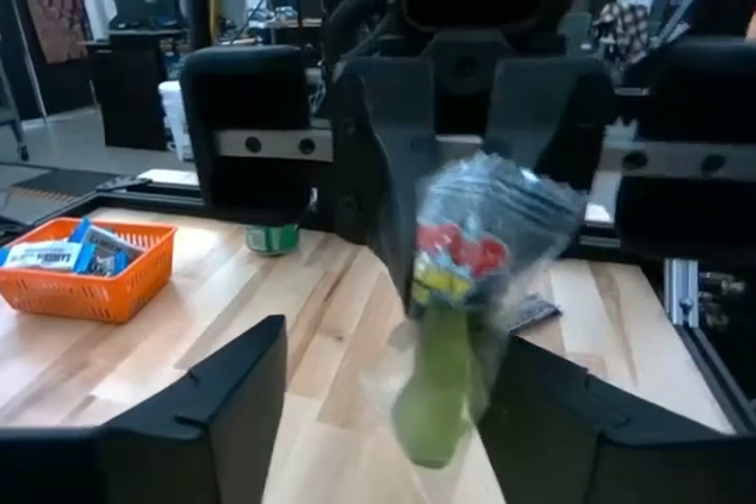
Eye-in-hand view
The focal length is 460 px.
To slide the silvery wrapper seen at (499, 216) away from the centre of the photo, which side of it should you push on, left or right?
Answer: Left.
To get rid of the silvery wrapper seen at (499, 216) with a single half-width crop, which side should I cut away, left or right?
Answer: Right.
